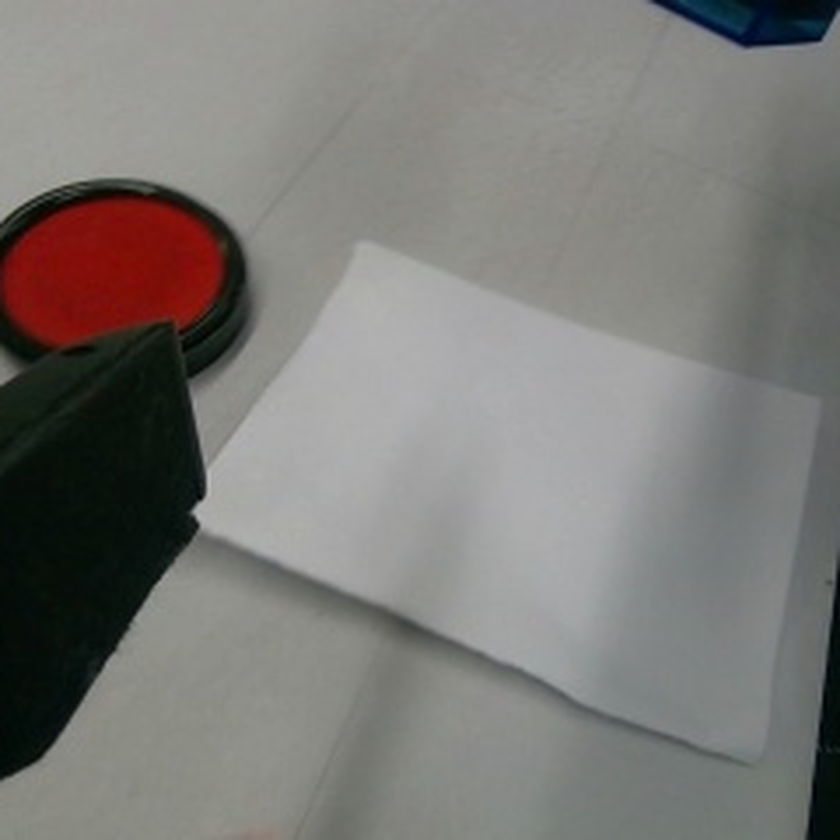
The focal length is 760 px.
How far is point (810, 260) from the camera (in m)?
0.280
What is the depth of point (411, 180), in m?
0.263
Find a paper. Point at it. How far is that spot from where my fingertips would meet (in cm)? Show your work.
Where the fingertips would meet: at (555, 387), depth ≈ 10.8 cm
Paper: at (502, 470), depth ≈ 20.9 cm
Ahead = object depth - fingertip depth = 20.9 - 10.8 = 10.1 cm
Right of the fingertips ≈ -1.0 cm
Down from the fingertips ≈ 1.8 cm
Straight-line distance = √(ahead² + right² + down²) = √(10.1² + (-1.0)² + 1.8²) = 10.3 cm
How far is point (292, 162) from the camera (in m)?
0.258
